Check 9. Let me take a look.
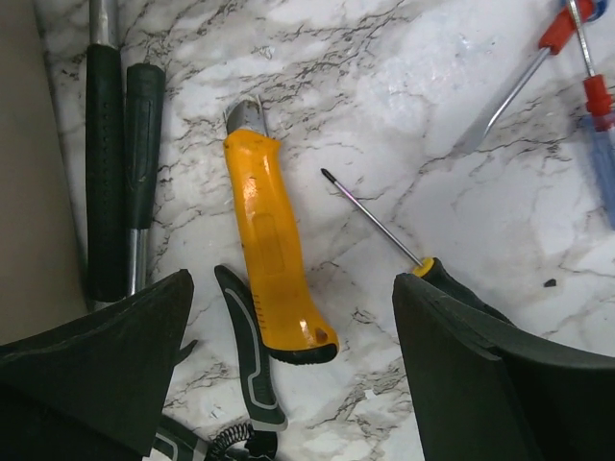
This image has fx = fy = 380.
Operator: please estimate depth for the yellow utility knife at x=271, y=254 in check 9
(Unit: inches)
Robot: 7.5 inches.
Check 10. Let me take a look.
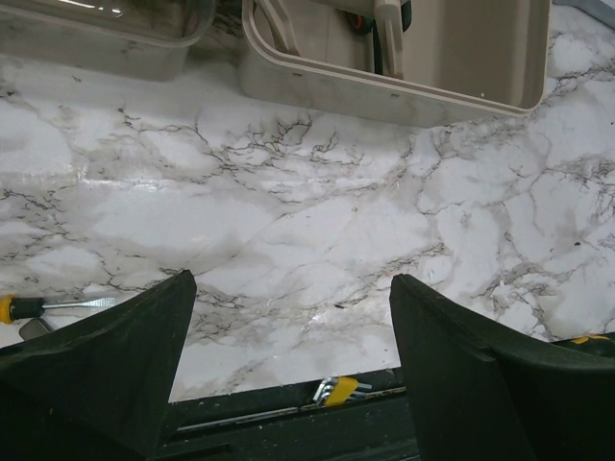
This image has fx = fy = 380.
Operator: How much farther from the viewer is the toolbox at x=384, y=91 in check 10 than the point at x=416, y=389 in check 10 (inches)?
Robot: 4.9 inches.
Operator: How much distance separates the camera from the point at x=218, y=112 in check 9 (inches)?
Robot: 7.6 inches.
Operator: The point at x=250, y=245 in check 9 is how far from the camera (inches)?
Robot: 7.5 inches.
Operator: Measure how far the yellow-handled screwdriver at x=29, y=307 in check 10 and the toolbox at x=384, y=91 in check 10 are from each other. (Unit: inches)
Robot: 10.6 inches.
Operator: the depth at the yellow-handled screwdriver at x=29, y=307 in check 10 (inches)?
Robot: 9.6 inches.
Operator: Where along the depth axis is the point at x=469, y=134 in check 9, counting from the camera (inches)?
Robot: 7.8 inches.
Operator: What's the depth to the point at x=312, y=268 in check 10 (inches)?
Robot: 12.8 inches.
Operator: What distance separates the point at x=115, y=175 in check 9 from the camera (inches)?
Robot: 7.3 inches.
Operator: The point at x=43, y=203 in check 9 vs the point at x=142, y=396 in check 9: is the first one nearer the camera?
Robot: No.
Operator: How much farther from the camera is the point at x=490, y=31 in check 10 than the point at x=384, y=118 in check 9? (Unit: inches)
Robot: 4.3 inches.
